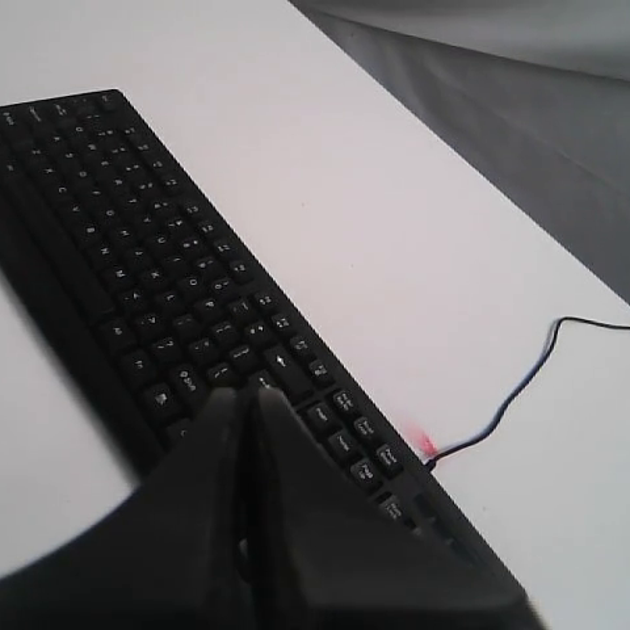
Question: how far sideways is the keyboard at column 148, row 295 from the tool tip
(a) 5 centimetres left
(b) 5 centimetres right
Answer: a

Question: how much further does the gripper need to advance to be level with the keyboard
(a) 26 centimetres
(b) 39 centimetres
Answer: a

